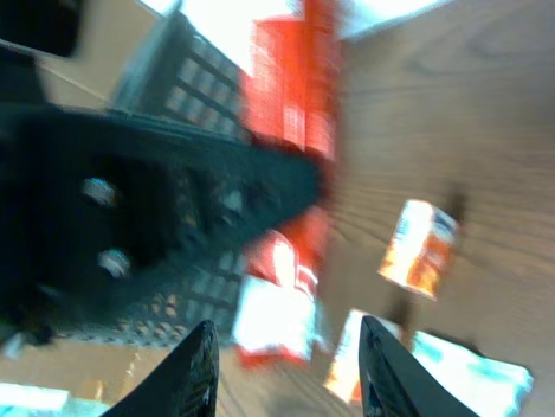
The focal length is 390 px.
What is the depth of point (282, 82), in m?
0.104
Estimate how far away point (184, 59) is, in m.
0.428
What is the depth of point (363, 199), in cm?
47.5
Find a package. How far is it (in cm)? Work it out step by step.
Pixel: (420, 249)
Opposite edges: (406, 287), (437, 209)
Size in the image = √((437 - 406)² + (287 - 209)²) = 84 px
Physical size ≈ 7.3 cm
Depth = focal length × physical size / size in the image = 390 × 7.3 / 84 = 33.9 cm
